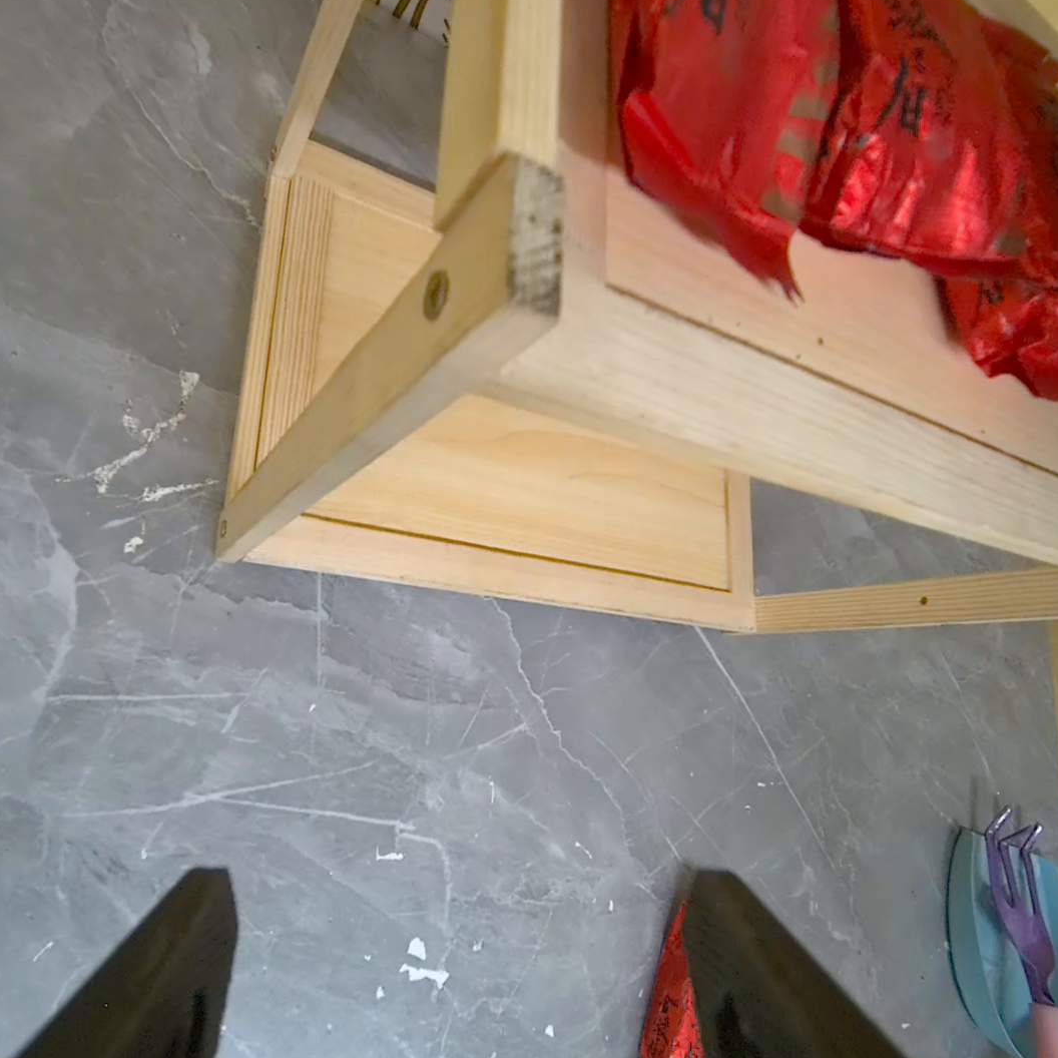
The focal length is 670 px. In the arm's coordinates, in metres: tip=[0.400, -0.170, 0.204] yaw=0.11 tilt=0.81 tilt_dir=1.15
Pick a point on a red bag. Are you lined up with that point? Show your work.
Red bag: pixel (674, 1049)
Spot straight below the gripper: (213, 760)
Error right in the image ≈ 0.217 m
Error up in the image ≈ -0.134 m
Image right, in the arm's axes = (cos(yaw), sin(yaw)) = (cos(0.11), sin(0.11)) = (0.994, 0.110)
Image up, in the arm's axes = (-sin(yaw), cos(yaw)) = (-0.110, 0.994)
Move = error right × image right + error up × image up = 0.217 × (0.994, 0.110) + (-0.134) × (-0.110, 0.994) = (0.230, -0.109) m
New position = tip + move = (0.400, -0.170) + (0.230, -0.109) = (0.630, -0.279) m
Length of the move = √(0.230² + (-0.109)²) = 0.255 m
Lined up (within 0.02 m)? 0.255 ≥ 0.02, so no
